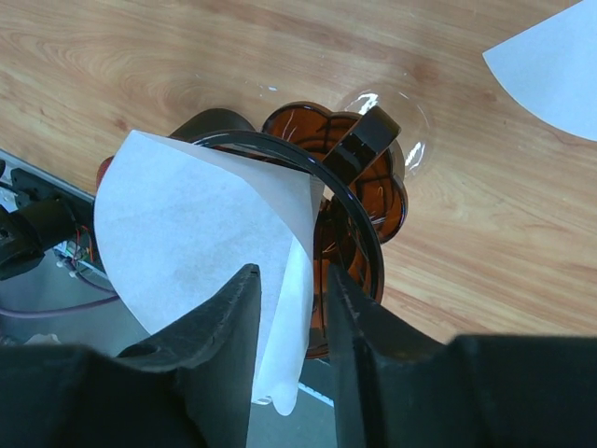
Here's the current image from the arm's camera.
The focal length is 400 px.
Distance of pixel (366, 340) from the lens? About 75 millimetres
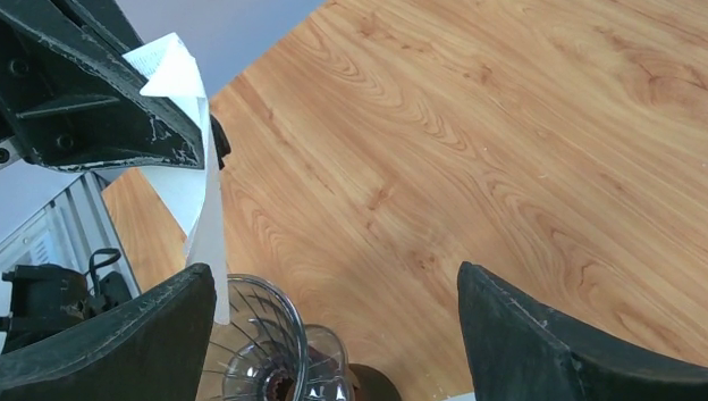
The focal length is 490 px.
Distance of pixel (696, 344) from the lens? About 357 millimetres
